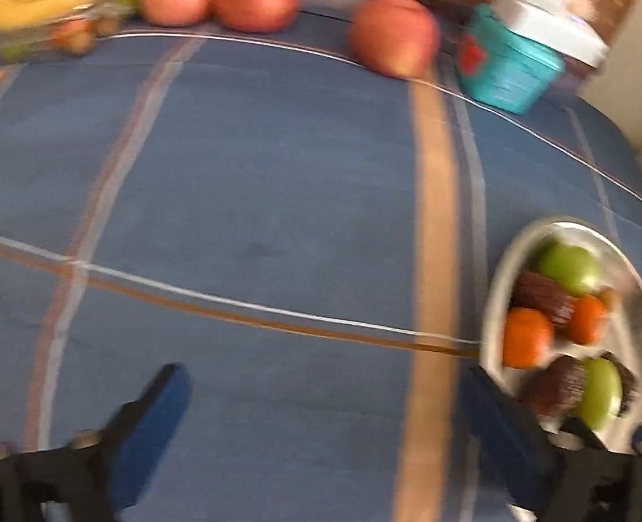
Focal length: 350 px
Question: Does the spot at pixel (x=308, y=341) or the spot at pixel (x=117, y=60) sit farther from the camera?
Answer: Of the spot at pixel (x=308, y=341) and the spot at pixel (x=117, y=60), the one with the larger depth is the spot at pixel (x=117, y=60).

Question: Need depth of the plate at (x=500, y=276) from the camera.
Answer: The estimated depth of the plate at (x=500, y=276) from the camera is 16.9 cm.

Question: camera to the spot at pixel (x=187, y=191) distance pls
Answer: The distance between the lens and the spot at pixel (x=187, y=191) is 18.4 cm.

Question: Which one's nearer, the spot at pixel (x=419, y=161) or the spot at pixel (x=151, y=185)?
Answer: Between the spot at pixel (x=419, y=161) and the spot at pixel (x=151, y=185), the one more in the foreground is the spot at pixel (x=151, y=185).

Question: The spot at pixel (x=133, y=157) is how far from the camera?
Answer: From where the picture was taken, the spot at pixel (x=133, y=157) is about 18.6 cm away.

